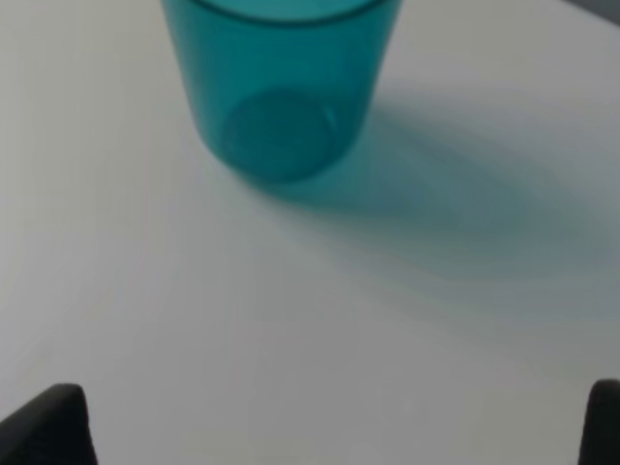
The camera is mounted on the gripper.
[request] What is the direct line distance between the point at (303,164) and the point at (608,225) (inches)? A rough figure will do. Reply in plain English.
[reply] Taking depth into account, the point at (303,164) and the point at (608,225) are 5 inches apart.
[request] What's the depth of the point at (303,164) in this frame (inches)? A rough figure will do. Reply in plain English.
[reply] Looking through the camera, the point at (303,164) is about 10 inches away.
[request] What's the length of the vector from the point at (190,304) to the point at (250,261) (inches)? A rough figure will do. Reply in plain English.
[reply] The vector from the point at (190,304) to the point at (250,261) has a length of 1 inch.
